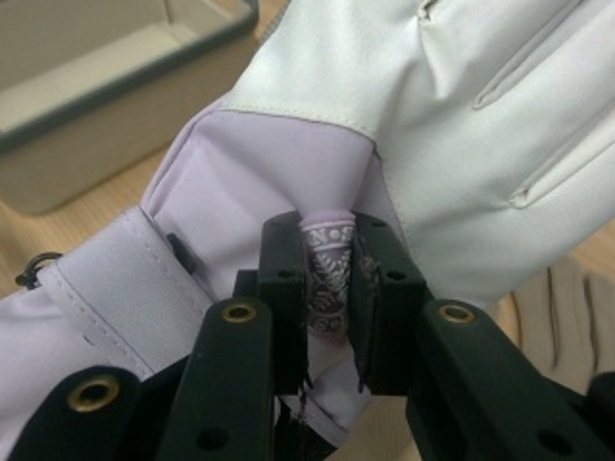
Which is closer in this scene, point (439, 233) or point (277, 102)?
point (277, 102)

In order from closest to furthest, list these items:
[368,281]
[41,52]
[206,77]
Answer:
[368,281], [206,77], [41,52]

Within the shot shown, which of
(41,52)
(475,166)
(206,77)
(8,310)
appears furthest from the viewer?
(41,52)

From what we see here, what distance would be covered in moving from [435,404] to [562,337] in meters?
0.265

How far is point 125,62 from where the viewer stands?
433mm

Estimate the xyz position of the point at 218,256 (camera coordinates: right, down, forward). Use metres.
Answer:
(-0.028, 0.008, 0.129)

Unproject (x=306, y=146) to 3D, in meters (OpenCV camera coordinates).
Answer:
(0.000, -0.019, 0.096)

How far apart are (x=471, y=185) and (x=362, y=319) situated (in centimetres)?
5.4

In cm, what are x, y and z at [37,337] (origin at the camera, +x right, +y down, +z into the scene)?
(-9.9, 3.9, 14.7)

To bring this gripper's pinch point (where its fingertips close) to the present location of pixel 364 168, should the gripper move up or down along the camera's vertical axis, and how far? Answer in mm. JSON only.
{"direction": "up", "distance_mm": 21}

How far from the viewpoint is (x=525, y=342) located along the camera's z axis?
0.284m

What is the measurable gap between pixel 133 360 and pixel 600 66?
0.146 meters

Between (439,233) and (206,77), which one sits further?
(206,77)

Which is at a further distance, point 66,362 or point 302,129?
point 66,362

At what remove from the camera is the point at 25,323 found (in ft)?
0.502

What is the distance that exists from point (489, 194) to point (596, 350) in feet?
0.756

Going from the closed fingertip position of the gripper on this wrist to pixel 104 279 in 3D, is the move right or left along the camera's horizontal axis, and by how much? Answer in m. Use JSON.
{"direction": "left", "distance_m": 0.063}

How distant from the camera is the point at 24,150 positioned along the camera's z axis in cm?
27.2

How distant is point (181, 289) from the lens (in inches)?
4.96

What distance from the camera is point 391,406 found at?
0.260 metres

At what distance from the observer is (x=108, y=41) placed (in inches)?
17.53

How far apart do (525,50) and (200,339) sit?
10.1cm

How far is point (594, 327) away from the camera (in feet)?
0.943

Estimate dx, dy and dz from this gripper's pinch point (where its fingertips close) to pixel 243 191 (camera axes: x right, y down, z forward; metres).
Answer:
(-0.019, -0.017, 0.000)

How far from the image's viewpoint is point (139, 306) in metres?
0.124

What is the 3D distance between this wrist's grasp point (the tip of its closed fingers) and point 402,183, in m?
0.032

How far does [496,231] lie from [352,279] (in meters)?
0.056
